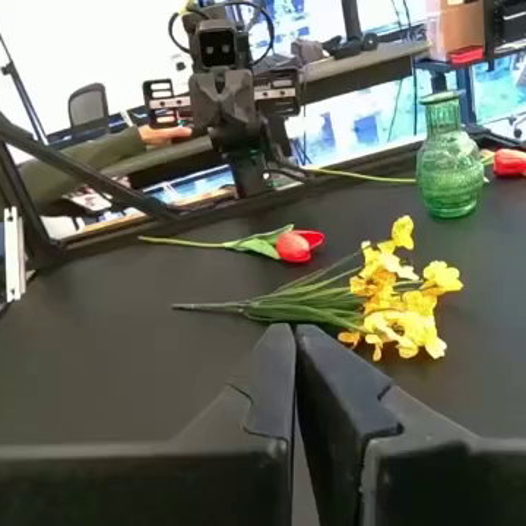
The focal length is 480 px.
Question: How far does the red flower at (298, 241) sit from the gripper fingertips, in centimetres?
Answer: 43.7 centimetres.

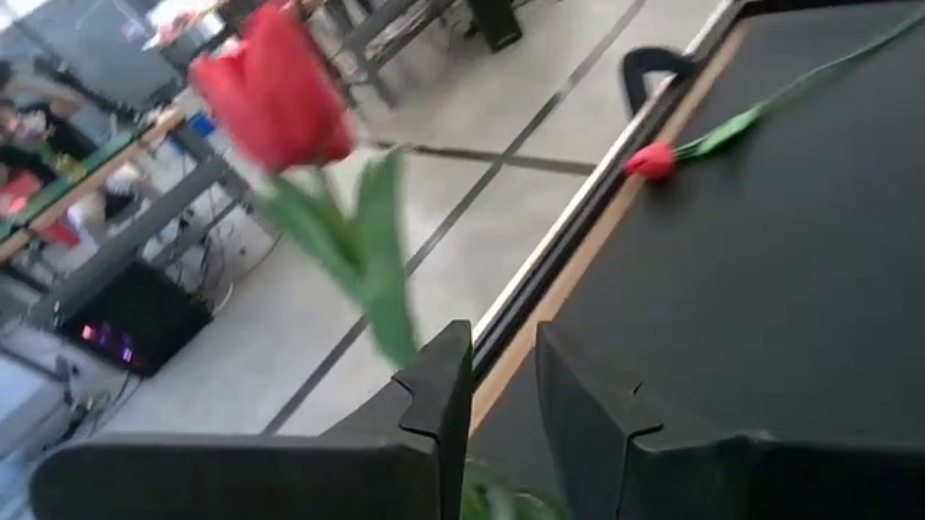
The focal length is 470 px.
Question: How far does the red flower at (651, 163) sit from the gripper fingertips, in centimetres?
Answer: 39.5 centimetres.

